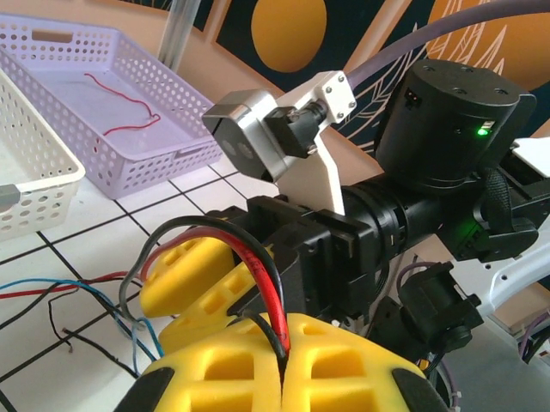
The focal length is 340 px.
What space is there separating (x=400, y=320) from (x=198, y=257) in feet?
1.135

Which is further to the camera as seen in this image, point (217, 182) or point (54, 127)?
point (217, 182)

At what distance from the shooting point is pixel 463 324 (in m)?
0.373

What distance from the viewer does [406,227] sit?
204mm

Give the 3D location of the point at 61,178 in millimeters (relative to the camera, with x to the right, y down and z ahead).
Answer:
(-200, -27, 318)

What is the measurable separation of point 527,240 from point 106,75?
0.715 metres

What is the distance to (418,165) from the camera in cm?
18.7

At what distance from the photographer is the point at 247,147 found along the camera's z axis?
15.6cm

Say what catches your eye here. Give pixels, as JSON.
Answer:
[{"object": "red cable", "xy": [135, 127]}, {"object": "black cable", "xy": [277, 337]}]

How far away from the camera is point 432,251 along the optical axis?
0.718 m

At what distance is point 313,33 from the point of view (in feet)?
2.295

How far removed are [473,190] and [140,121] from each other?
0.547m

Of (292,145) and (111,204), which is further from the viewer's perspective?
(111,204)

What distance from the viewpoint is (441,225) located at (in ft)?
0.775

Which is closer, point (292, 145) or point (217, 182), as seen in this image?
point (292, 145)

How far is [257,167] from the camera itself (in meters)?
0.164

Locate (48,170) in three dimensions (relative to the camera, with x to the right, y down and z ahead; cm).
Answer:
(-25.0, -4.2, 37.4)

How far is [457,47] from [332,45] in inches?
9.12
